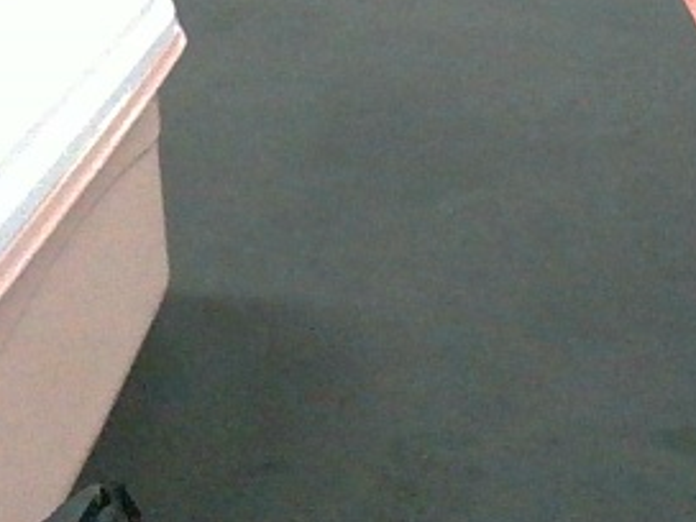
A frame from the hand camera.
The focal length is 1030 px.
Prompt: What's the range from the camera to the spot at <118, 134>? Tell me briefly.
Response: The camera is 38.4 cm from the spot at <118, 134>.

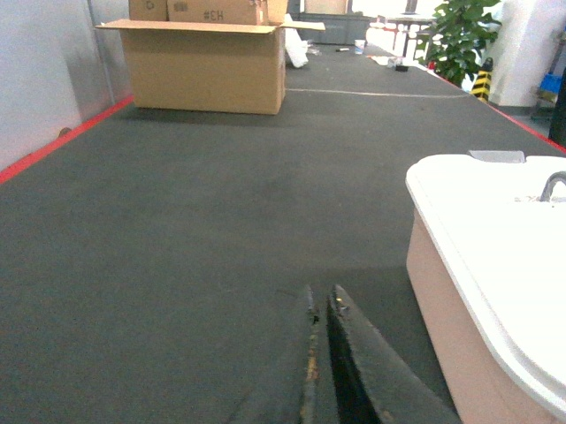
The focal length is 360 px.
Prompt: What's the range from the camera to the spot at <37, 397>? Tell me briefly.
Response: The camera is 33.1 cm from the spot at <37, 397>.

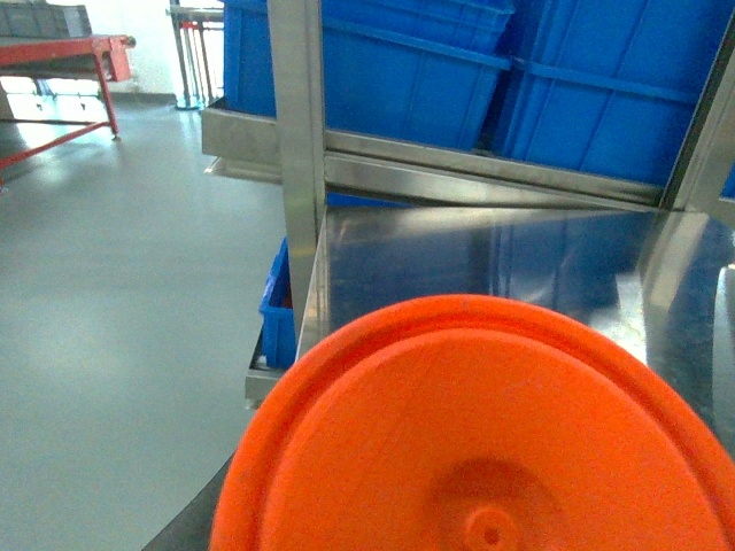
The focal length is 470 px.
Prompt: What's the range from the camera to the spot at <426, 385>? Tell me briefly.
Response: The camera is 8.1 cm from the spot at <426, 385>.

